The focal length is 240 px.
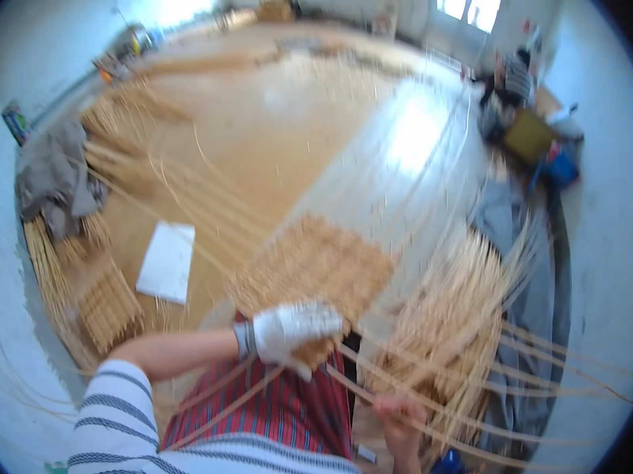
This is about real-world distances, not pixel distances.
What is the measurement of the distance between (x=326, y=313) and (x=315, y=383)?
136mm

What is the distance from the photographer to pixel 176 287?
87.4 centimetres

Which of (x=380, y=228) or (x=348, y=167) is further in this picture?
(x=348, y=167)

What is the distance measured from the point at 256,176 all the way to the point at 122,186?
772 mm

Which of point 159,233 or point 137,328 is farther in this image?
point 159,233

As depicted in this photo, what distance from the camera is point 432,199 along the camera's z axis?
1230mm

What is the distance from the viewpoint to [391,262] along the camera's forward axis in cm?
48.3

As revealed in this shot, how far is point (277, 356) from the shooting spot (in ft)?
1.236

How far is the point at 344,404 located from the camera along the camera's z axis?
1.275 feet

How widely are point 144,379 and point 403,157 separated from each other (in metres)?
1.549

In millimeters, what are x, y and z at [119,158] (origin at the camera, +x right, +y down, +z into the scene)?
(-1199, -492, 1074)

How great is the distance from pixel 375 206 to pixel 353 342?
80.4 cm

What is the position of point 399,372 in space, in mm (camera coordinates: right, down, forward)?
(297, 469, 719)

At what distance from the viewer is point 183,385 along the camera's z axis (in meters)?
0.748

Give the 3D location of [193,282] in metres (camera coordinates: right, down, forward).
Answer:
(-0.506, 0.188, 0.903)

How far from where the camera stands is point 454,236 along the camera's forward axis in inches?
43.93

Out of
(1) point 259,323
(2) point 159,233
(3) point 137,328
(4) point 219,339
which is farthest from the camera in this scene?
(2) point 159,233

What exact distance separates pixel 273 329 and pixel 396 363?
1.950ft

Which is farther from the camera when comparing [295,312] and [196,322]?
[196,322]

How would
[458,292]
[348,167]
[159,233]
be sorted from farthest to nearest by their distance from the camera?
[348,167]
[159,233]
[458,292]

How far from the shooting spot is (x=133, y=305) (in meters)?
0.721

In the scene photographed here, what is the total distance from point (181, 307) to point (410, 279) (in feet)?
3.191

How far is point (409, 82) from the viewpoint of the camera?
1866mm
